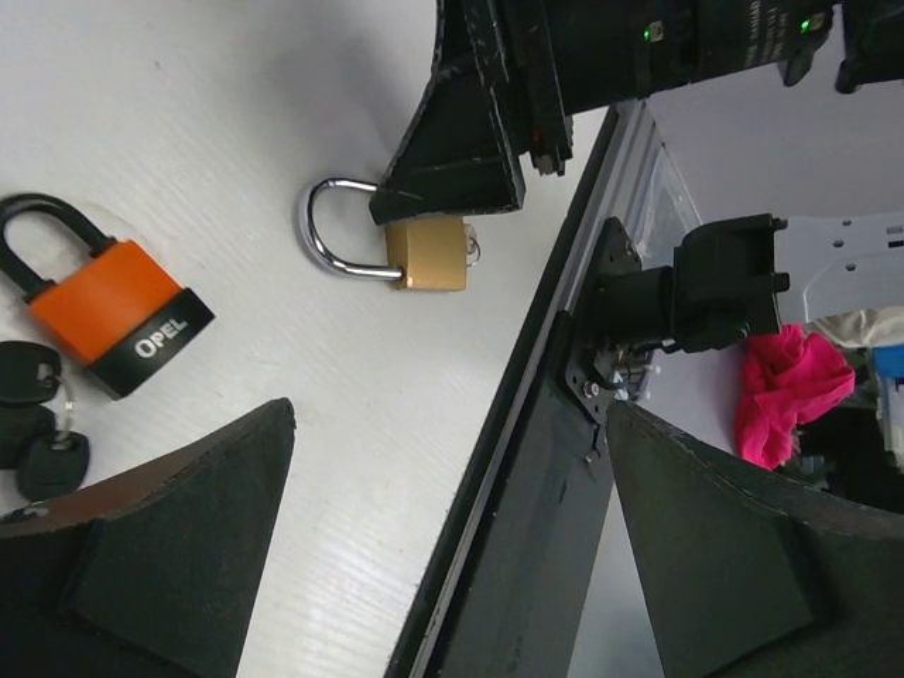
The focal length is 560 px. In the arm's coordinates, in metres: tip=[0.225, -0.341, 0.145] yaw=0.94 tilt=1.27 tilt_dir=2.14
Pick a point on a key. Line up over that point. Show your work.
Key: at (30, 366)
Going straight down, the gripper lands at: (217, 431)
Error right in the image ≈ -0.069 m
Error up in the image ≈ 0.018 m
Image right, in the arm's axes = (cos(yaw), sin(yaw)) = (cos(0.94), sin(0.94)) = (0.590, 0.808)
Image up, in the arm's axes = (-sin(yaw), cos(yaw)) = (-0.808, 0.590)
Move = error right · image right + error up · image up = -0.069 · (0.590, 0.808) + 0.018 · (-0.808, 0.590) = (-0.055, -0.045) m
New position = tip + move = (0.225, -0.341) + (-0.055, -0.045) = (0.170, -0.386) m
Distance to move = √((-0.055)² + (-0.045)²) = 0.071 m
Lined up to begin with (within 0.02 m)? 0.071 ≥ 0.02, so no
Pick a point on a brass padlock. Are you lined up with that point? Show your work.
Brass padlock: at (431, 250)
Going straight down, the gripper lands at: (217, 431)
Error right in the image ≈ 0.108 m
Error up in the image ≈ 0.107 m
Image right, in the arm's axes = (cos(yaw), sin(yaw)) = (cos(0.94), sin(0.94)) = (0.590, 0.808)
Image up, in the arm's axes = (-sin(yaw), cos(yaw)) = (-0.808, 0.590)
Move = error right · image right + error up · image up = 0.108 · (0.590, 0.808) + 0.107 · (-0.808, 0.590) = (-0.023, 0.150) m
New position = tip + move = (0.225, -0.341) + (-0.023, 0.150) = (0.202, -0.191) m
Distance to move = √((-0.023)² + 0.150²) = 0.152 m
Lined up (within 0.02 m)? 0.152 ≥ 0.02, so no
